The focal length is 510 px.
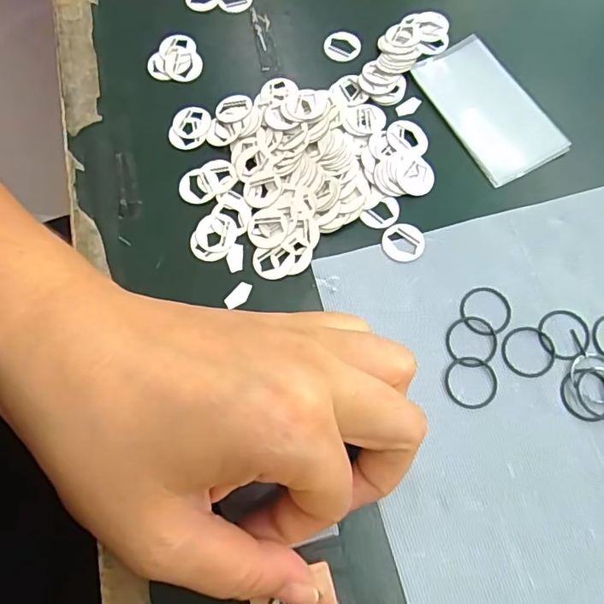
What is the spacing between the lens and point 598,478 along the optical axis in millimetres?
193

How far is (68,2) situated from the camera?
26.9 centimetres

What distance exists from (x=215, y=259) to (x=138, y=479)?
111 millimetres

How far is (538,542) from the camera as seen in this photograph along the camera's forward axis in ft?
0.61

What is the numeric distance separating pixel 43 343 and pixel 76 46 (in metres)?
0.19

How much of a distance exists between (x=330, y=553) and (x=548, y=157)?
0.639 feet

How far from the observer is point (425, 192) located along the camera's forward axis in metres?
0.23

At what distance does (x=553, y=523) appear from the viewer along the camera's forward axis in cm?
18.9

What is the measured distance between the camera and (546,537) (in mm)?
188

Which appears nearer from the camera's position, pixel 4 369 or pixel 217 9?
pixel 4 369

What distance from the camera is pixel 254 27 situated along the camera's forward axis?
0.27 m

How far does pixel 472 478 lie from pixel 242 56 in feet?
0.73

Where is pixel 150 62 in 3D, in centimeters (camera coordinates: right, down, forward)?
(-7.6, -12.0, 25.8)

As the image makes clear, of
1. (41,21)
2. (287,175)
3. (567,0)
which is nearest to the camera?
(287,175)

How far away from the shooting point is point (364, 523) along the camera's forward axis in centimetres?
19.0

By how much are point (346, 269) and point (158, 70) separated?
0.14 m

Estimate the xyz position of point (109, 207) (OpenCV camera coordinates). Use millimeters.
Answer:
(-88, -43, 235)

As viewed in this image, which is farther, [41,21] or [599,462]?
[41,21]

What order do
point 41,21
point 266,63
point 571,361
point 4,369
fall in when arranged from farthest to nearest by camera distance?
point 41,21 → point 266,63 → point 571,361 → point 4,369

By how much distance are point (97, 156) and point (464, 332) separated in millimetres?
185

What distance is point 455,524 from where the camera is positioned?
191 mm

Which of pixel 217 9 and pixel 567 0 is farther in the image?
pixel 567 0

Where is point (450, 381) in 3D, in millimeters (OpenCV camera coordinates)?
(59, 32, 205)
